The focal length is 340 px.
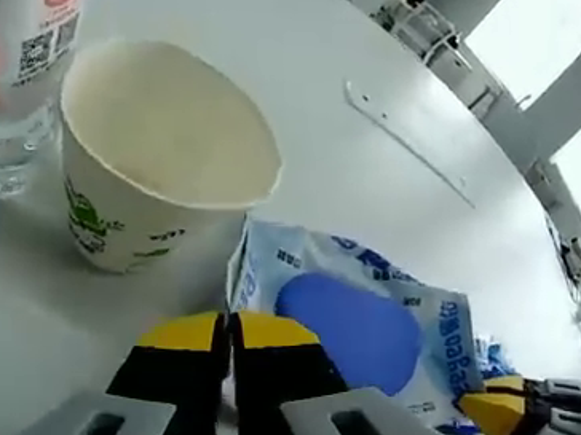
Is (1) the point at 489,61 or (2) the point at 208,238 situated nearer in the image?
(2) the point at 208,238

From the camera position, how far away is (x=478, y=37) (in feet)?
10.976

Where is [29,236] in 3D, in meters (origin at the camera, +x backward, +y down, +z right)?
(-0.115, 0.013, -0.112)

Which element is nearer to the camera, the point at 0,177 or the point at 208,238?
the point at 0,177

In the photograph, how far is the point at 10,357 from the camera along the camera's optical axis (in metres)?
0.089

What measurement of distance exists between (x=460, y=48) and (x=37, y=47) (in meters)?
4.559

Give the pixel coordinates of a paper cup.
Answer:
[163,160]

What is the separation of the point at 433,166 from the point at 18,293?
0.474m

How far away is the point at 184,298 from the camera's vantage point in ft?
0.497

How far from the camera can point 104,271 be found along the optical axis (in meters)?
0.132

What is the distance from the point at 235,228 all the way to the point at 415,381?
6.25 inches

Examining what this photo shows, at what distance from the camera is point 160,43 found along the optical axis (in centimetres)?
10.4

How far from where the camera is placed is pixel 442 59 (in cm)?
286.4

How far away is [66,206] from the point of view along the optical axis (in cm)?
13.2

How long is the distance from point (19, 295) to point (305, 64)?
361 mm

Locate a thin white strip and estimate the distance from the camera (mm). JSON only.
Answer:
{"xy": [411, 144], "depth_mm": 430}

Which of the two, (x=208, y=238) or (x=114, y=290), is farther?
(x=208, y=238)

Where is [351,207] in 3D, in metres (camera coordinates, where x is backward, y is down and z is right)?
(-0.270, -0.007, 0.050)

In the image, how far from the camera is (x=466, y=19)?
354.1cm

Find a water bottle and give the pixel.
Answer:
(3, 24)
